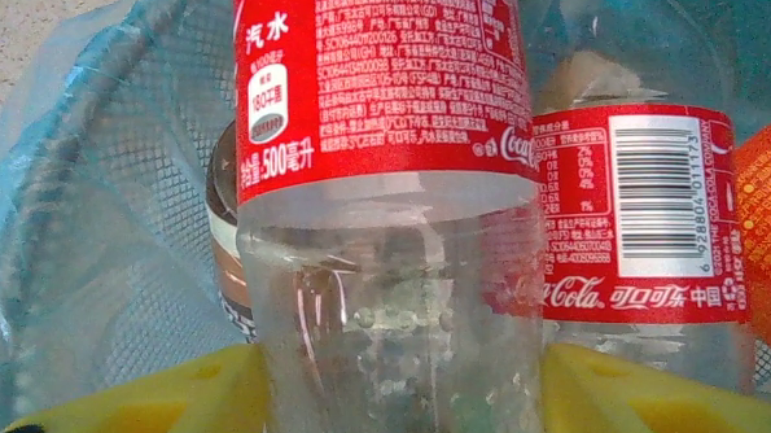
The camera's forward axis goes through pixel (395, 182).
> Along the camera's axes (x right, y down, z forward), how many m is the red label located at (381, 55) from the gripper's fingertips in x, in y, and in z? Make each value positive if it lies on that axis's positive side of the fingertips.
(-0.003, -0.053, -0.019)
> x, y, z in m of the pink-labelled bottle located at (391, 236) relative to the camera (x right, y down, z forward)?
(-0.001, 0.008, 0.072)
